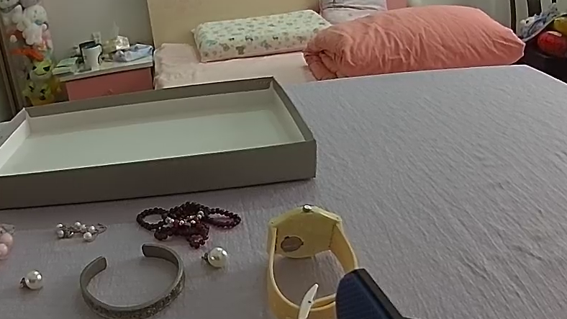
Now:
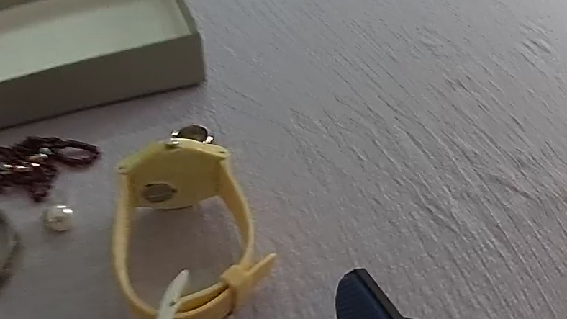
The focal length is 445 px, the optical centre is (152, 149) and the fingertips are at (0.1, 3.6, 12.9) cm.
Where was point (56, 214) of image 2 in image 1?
[215, 254]
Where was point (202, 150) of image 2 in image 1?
[325, 215]
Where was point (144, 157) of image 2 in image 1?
[287, 217]
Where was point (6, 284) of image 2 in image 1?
[175, 299]
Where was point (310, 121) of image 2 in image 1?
[389, 208]
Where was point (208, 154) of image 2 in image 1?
[329, 218]
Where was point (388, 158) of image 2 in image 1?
[443, 234]
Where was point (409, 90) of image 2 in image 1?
[461, 189]
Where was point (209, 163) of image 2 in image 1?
[328, 224]
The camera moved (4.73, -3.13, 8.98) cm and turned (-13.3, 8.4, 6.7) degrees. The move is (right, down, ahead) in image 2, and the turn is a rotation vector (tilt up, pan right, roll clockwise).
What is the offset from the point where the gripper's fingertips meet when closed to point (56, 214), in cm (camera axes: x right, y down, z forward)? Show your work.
Match in image 1: (215, 254)
Lens distortion: small
With the camera's turn undone = (215, 254) rotated by (13.3, -8.4, -6.7) degrees = (154, 144)
Shift in x = 154 − 56 = 98 px
Pixels from centre = 154 − 152 = 2 px
Depth = (focal length × move right − pixels from centre × move ahead) ÷ shift = (445 × 4.73 − 2 × 8.98) ÷ 98 = (2104.85 − 17.96) ÷ 98 = 2086.89 ÷ 98 = 21.3 cm
Right of the camera ≈ -4.7 cm
Down from the camera ≈ 3.2 cm
From the fingertips = (right, down, depth) − fingertips = (-4.7, 3.2, 21.3) − (0.1, 3.6, 12.9) = (-4.8, -0.4, 8.4) cm
Between the fingers? no
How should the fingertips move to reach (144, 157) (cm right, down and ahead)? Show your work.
Match in image 1: (287, 217)
Lens distortion: too large to triangulate
Estimated depth ≈ 17.9 cm
Right of the camera = (x − centre x) × depth ÷ focal length = (144 − 152) × 17.9 ÷ 445 = -0.3 cm
Down from the camera = (y − centre y) × depth ÷ focal length = (157 − 149) × 17.9 ÷ 445 = 0.3 cm
From the fingertips = (right, down, depth) − fingertips = (-0.3, 0.3, 17.9) − (0.1, 3.6, 12.9) = (-0.4, -3.3, 5.0) cm
Between the fingers? no
